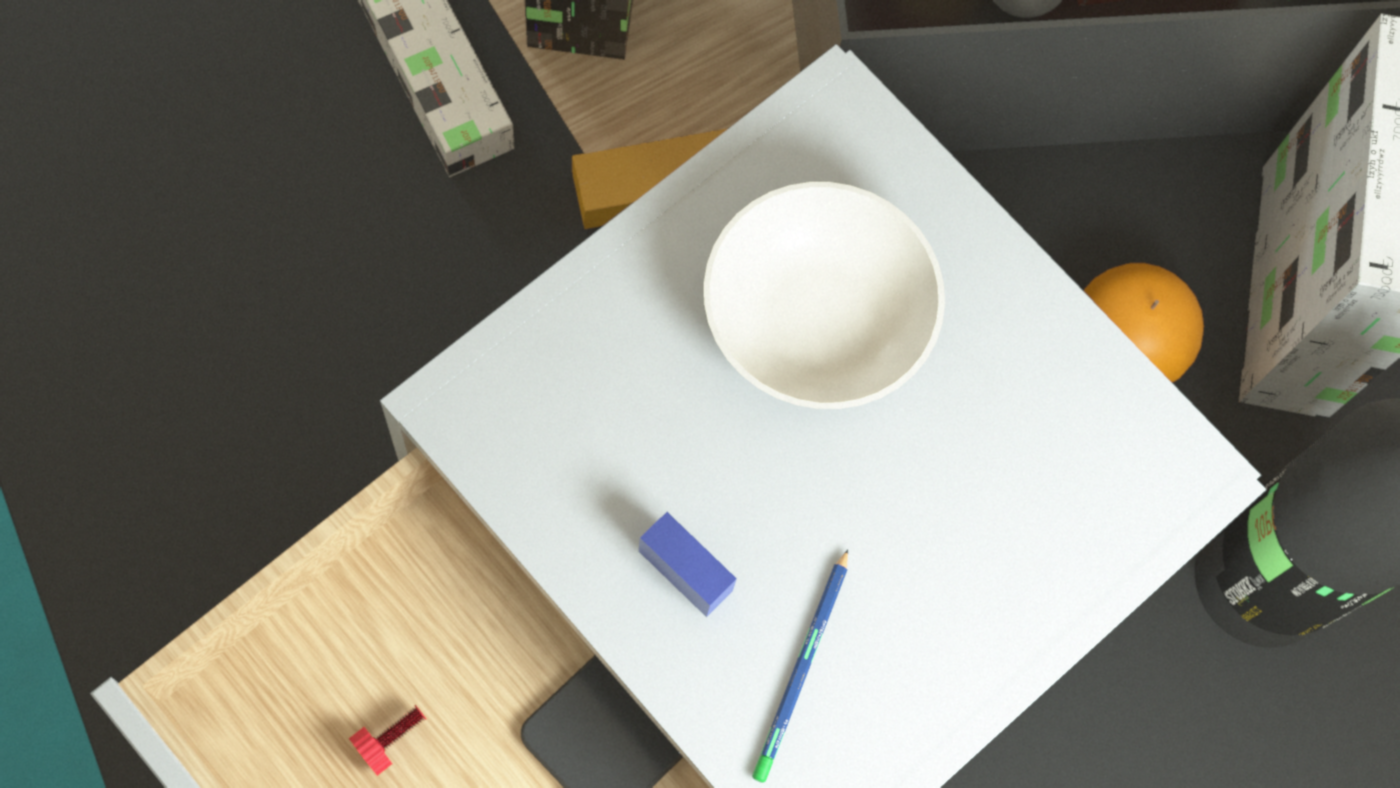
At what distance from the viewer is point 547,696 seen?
42.00 inches

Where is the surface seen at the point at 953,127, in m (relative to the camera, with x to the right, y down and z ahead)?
(0.163, -0.172, 1.333)

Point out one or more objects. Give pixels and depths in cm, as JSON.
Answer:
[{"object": "pencil", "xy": [801, 670], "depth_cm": 99.3}, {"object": "box", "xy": [1330, 242], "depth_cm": 119.0}]

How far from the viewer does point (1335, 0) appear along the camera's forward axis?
4.649 ft

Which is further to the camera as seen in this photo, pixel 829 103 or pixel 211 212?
pixel 211 212

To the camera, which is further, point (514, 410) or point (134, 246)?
point (134, 246)

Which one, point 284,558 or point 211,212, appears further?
point 211,212

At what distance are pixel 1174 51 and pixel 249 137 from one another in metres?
0.589

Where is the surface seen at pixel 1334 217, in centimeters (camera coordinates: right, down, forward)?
(36.5, -10.2, 119.2)

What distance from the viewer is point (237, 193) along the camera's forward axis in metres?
1.333

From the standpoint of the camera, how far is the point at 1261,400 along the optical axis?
1.317m

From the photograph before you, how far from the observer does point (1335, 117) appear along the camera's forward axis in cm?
122.9

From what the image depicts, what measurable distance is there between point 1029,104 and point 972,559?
39.9 cm

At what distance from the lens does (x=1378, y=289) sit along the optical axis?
44.33 inches

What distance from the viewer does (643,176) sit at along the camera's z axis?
1.318 m

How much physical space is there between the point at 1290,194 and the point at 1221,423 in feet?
0.494

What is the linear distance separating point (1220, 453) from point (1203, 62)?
13.05 inches

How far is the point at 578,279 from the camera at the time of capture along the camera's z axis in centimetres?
105.4
